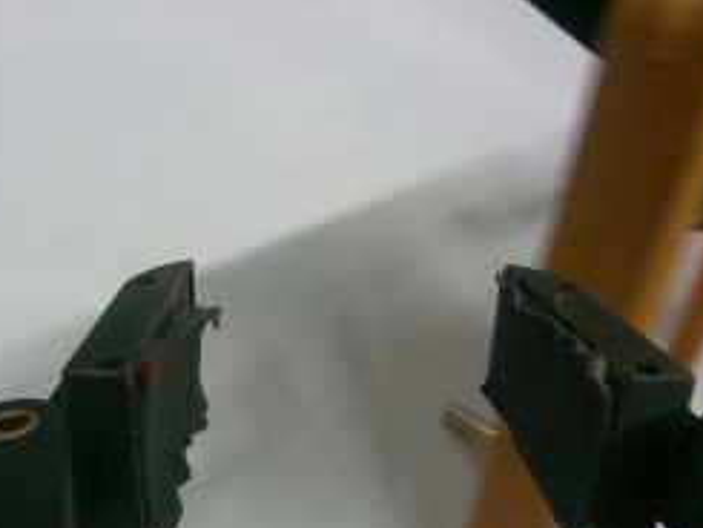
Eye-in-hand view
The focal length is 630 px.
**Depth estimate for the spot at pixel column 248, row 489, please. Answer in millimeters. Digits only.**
183

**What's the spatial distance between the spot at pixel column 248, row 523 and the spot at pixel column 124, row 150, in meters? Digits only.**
0.157

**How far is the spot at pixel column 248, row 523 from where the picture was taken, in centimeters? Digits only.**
17.6

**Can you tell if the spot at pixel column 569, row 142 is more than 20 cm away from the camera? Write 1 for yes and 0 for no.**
1

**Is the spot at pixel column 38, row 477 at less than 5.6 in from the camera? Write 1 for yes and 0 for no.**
1

